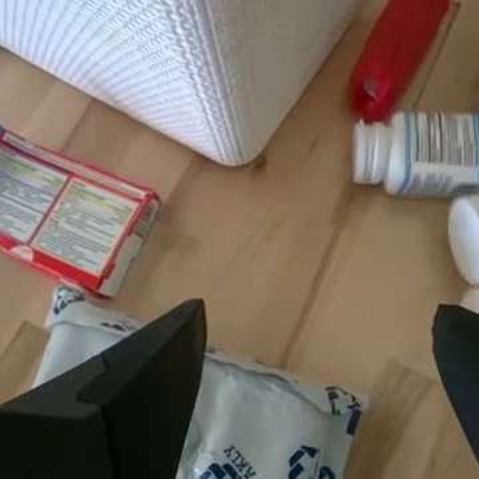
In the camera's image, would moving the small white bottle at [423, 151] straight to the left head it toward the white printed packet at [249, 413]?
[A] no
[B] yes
[B] yes

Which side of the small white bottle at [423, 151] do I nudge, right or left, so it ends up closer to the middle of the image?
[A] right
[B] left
[A] right

